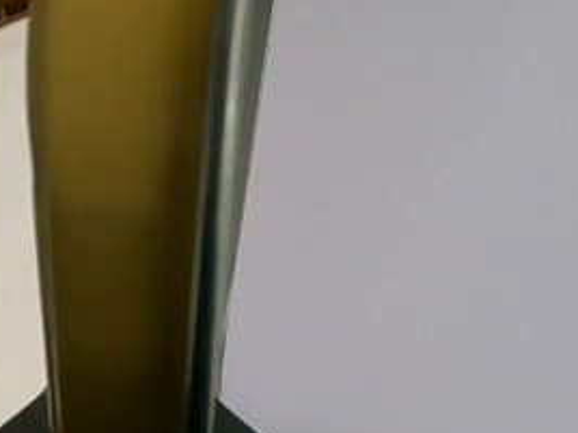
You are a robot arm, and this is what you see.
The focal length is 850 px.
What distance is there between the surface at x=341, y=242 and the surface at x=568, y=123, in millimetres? 211 mm.
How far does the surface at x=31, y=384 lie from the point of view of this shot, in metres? 0.582 m.
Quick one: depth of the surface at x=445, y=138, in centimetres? 73.1 cm.
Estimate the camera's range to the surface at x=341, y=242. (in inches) 31.1 in.
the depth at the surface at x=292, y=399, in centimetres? 87.2 cm.
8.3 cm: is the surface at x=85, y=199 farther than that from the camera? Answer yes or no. No.
